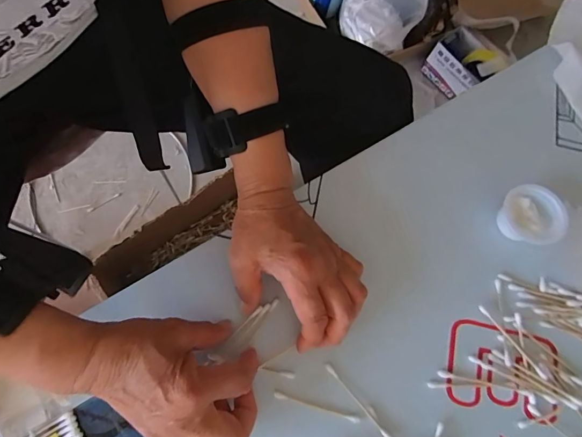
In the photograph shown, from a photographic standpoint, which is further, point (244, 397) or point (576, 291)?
point (576, 291)

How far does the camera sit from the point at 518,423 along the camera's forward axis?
33.7 cm

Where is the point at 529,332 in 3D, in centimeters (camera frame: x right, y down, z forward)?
(20.3, 9.8, 35.6)

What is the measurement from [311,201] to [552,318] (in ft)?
0.761

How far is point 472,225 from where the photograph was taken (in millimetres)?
379

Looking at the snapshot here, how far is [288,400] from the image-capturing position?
0.323m

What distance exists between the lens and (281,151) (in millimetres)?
329

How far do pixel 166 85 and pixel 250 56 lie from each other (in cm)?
15.7

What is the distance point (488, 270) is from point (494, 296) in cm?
2.3

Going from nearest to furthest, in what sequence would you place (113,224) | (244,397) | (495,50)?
(244,397), (113,224), (495,50)

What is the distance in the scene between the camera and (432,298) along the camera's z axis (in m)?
0.362

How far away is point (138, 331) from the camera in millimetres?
262

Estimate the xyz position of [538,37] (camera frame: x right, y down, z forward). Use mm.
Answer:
(652, -482, 1077)

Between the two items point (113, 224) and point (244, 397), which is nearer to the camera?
point (244, 397)

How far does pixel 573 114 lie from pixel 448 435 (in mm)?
338

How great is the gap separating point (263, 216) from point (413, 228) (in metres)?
0.159

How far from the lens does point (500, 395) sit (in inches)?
13.49

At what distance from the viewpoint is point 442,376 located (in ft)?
1.111

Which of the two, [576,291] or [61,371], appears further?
[576,291]

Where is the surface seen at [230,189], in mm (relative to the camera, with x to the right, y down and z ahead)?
(-134, -64, 828)

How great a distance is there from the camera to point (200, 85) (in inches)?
12.20

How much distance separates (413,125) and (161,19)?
283 mm

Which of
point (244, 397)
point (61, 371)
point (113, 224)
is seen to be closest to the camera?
point (61, 371)
